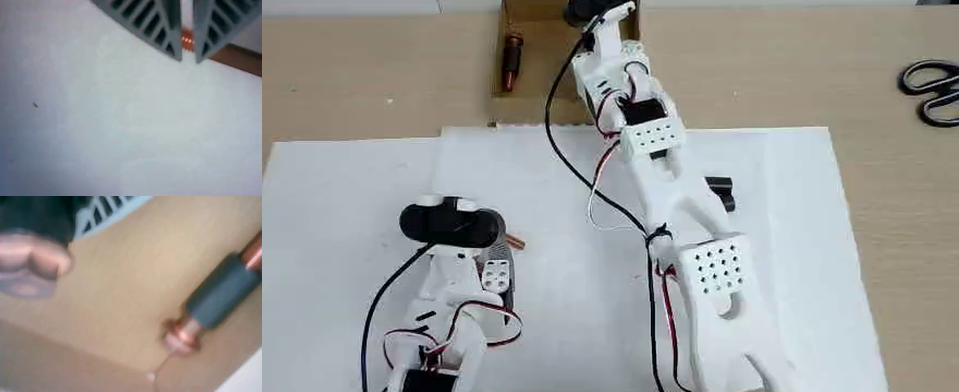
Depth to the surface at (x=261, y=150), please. Around 6.6 in.
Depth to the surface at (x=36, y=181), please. Around 6.3 in.
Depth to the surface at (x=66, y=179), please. Around 6.3 in.
